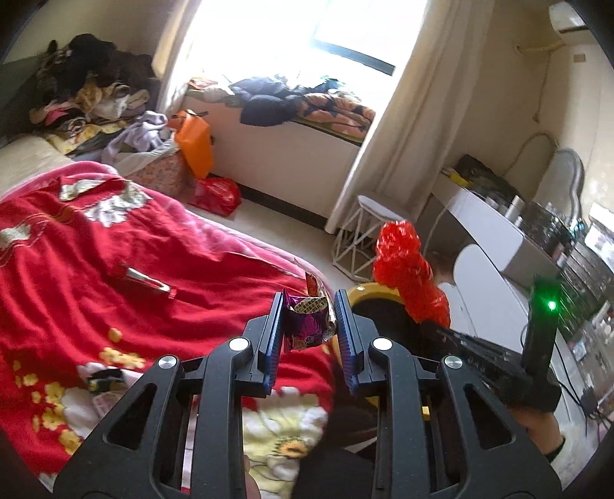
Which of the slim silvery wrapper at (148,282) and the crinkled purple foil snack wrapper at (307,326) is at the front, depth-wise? crinkled purple foil snack wrapper
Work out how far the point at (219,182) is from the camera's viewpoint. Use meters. 1.497
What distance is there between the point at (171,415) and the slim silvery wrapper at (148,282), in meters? 0.270
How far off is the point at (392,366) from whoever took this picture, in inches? 2.5
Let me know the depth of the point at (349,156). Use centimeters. 141.8
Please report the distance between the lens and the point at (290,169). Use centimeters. 154.9
